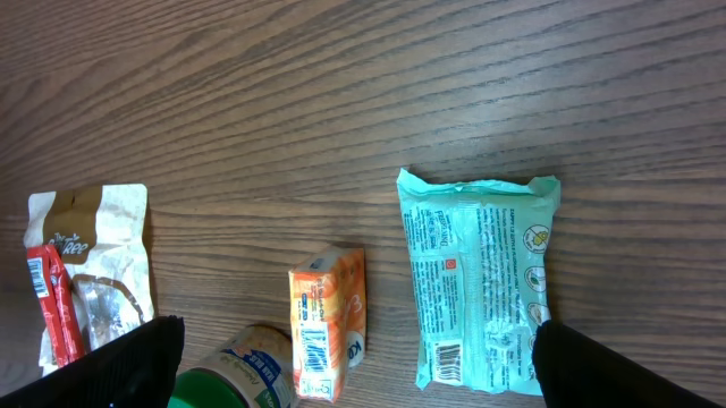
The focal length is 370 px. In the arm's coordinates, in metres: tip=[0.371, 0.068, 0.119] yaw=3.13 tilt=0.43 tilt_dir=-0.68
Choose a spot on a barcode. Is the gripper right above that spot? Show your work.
Barcode: pixel (447, 350)
Going straight down, the gripper lands at: (427, 239)
Error right in the image ≈ 0.013 m
Error up in the image ≈ -0.061 m
Image right, in the arm's axes = (cos(yaw), sin(yaw)) = (cos(3.13), sin(3.13)) = (-1.000, 0.012)
Image up, in the arm's axes = (-sin(yaw), cos(yaw)) = (-0.012, -1.000)
Move = error right * image right + error up * image up = 0.013 * (-1.000, 0.012) + (-0.061) * (-0.012, -1.000) = (-0.012, 0.061) m
New position = tip + move = (0.371, 0.068) + (-0.012, 0.061) = (0.359, 0.129) m
Distance to move = sqrt((-0.012)^2 + 0.061^2) = 0.062 m
Lined up (within 0.02 m)? 0.062 >= 0.02, so no
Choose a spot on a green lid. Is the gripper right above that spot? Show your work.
Green lid: pixel (202, 390)
Going straight down, the gripper lands at: (427, 239)
Error right in the image ≈ -0.110 m
Error up in the image ≈ -0.084 m
Image right, in the arm's axes = (cos(yaw), sin(yaw)) = (cos(3.13), sin(3.13)) = (-1.000, 0.012)
Image up, in the arm's axes = (-sin(yaw), cos(yaw)) = (-0.012, -1.000)
Move = error right * image right + error up * image up = -0.110 * (-1.000, 0.012) + (-0.084) * (-0.012, -1.000) = (0.111, 0.083) m
New position = tip + move = (0.371, 0.068) + (0.111, 0.083) = (0.482, 0.151) m
Distance to move = sqrt(0.111^2 + 0.083^2) = 0.139 m
Lined up (within 0.02 m)? 0.139 >= 0.02, so no
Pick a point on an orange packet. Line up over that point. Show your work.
Orange packet: pixel (329, 277)
Going straight down, the gripper lands at: (427, 239)
Error right in the image ≈ -0.045 m
Error up in the image ≈ -0.019 m
Image right, in the arm's axes = (cos(yaw), sin(yaw)) = (cos(3.13), sin(3.13)) = (-1.000, 0.012)
Image up, in the arm's axes = (-sin(yaw), cos(yaw)) = (-0.012, -1.000)
Move = error right * image right + error up * image up = -0.045 * (-1.000, 0.012) + (-0.019) * (-0.012, -1.000) = (0.045, 0.018) m
New position = tip + move = (0.371, 0.068) + (0.045, 0.018) = (0.416, 0.086) m
Distance to move = sqrt(0.045^2 + 0.018^2) = 0.048 m
Lined up already (within 0.02 m)? 0.048 >= 0.02, so no
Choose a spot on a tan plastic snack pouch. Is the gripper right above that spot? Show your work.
Tan plastic snack pouch: pixel (86, 220)
Going straight down, the gripper lands at: (427, 239)
Error right in the image ≈ -0.280 m
Error up in the image ≈ -0.016 m, ignoring height (the point only appears above the landing spot because of the viewpoint)
Image right, in the arm's axes = (cos(yaw), sin(yaw)) = (cos(3.13), sin(3.13)) = (-1.000, 0.012)
Image up, in the arm's axes = (-sin(yaw), cos(yaw)) = (-0.012, -1.000)
Move = error right * image right + error up * image up = -0.280 * (-1.000, 0.012) + (-0.016) * (-0.012, -1.000) = (0.280, 0.013) m
New position = tip + move = (0.371, 0.068) + (0.280, 0.013) = (0.651, 0.081) m
Distance to move = sqrt(0.280^2 + 0.013^2) = 0.280 m
Lined up (within 0.02 m)? 0.280 >= 0.02, so no
